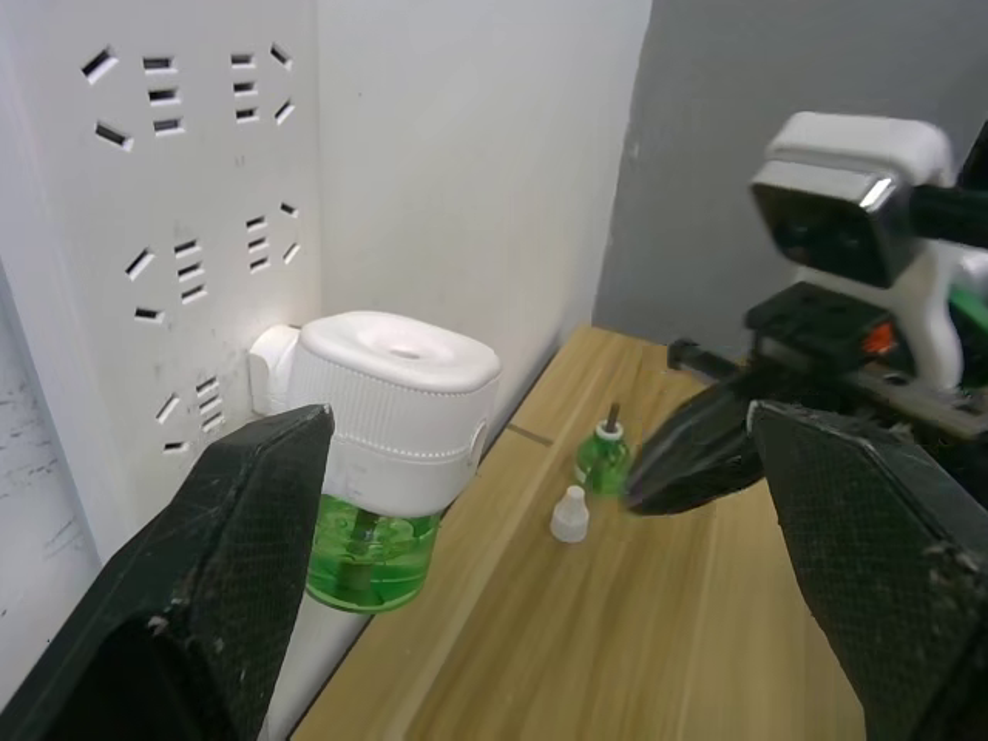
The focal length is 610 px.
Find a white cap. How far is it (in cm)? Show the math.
Location: (571, 516)
Endpoints: (566, 542), (577, 486)
Apparent span = √((577 - 566)² + (542 - 486)²) = 57 px
Actual span ≈ 4.4 cm
Depth = focal length × actual span / apparent span = 610 × 4.4 / 57 = 47.1 cm
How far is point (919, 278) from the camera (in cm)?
17.2
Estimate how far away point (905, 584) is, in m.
0.065
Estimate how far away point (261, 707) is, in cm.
7.2
